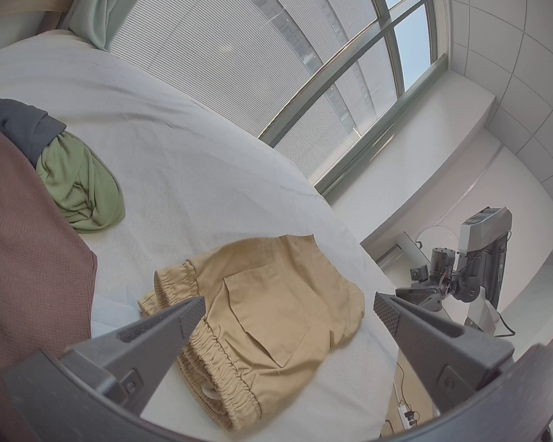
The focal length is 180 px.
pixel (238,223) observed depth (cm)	37
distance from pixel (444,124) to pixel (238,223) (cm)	257
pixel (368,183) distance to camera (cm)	198
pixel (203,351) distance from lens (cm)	12
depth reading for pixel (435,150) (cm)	152
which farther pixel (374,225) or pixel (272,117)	pixel (374,225)
